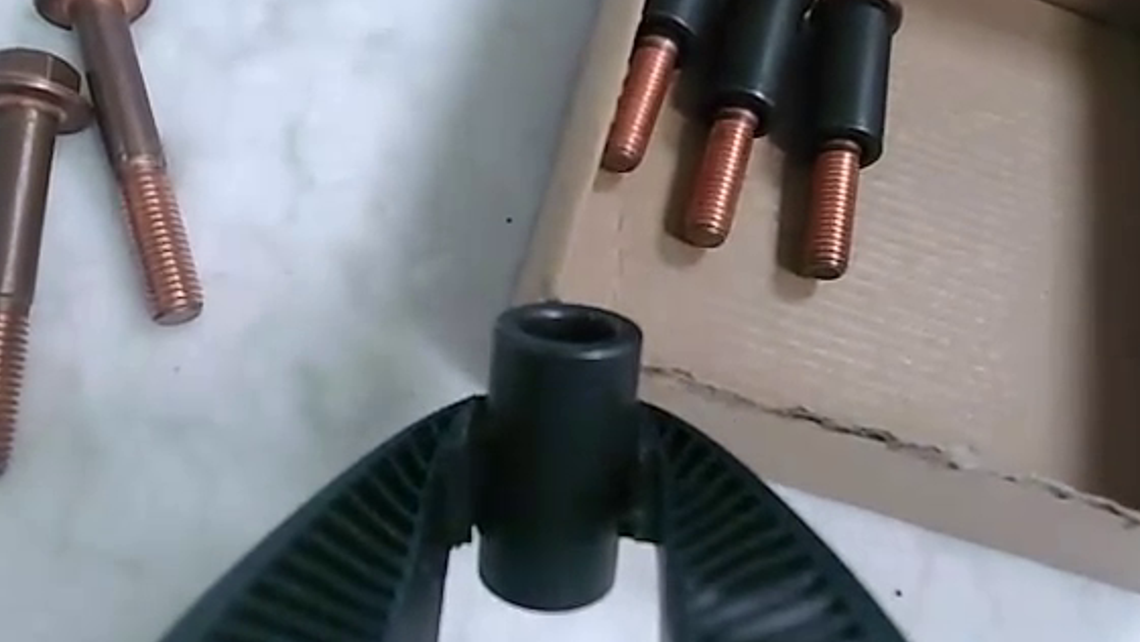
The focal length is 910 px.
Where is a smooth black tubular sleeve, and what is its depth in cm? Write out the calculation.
Pixel: (563, 384)
Endpoints: (550, 611), (566, 304)
Size in the image = sqrt((566 - 550)^2 + (611 - 304)^2) = 307 px
Real size ≈ 4.2 cm
Distance = focal length * real size / size in the image = 910 * 4.2 / 307 = 12.4 cm
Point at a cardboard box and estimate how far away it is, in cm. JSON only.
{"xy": [1017, 228], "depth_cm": 21.5}
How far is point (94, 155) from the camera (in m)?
0.174
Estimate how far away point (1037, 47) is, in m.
0.237
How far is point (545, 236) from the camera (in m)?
0.156
